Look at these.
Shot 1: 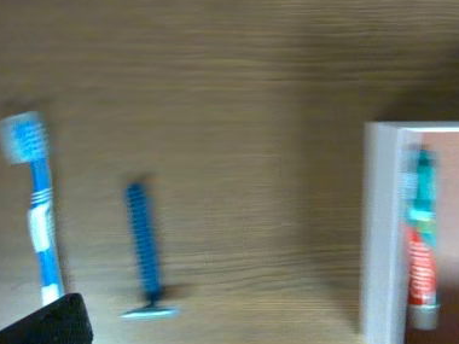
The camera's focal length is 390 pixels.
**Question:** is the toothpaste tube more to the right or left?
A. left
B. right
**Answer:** B

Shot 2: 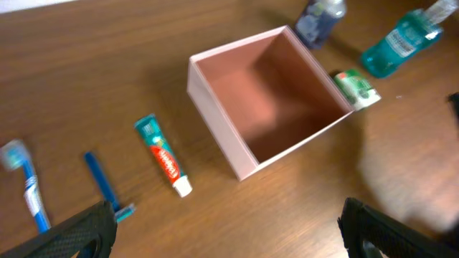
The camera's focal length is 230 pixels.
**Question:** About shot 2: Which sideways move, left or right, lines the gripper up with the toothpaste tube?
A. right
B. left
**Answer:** B

